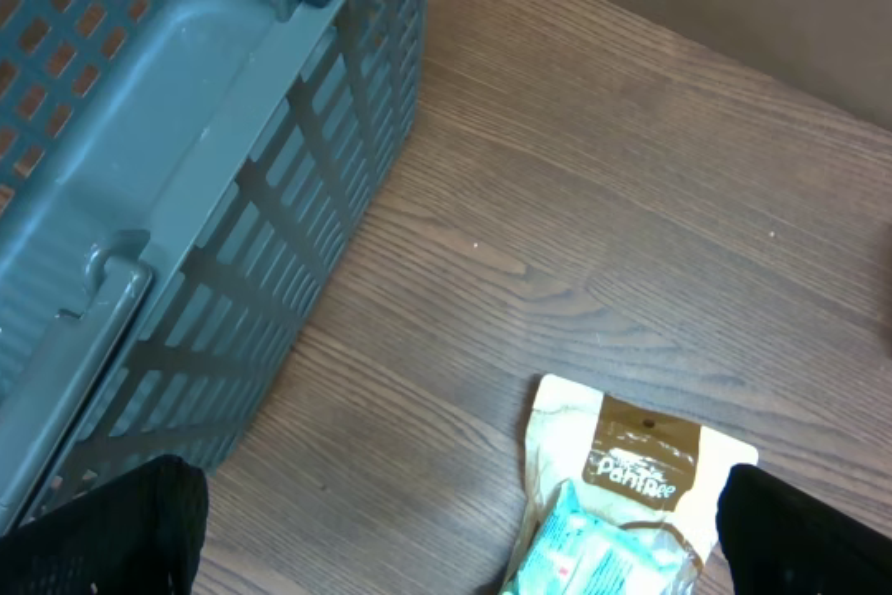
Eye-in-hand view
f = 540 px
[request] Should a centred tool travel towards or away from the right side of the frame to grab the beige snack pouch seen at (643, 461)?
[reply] towards
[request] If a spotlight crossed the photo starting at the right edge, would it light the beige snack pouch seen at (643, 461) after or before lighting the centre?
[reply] before
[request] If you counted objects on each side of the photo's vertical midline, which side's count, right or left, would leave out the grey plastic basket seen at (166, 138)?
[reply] right
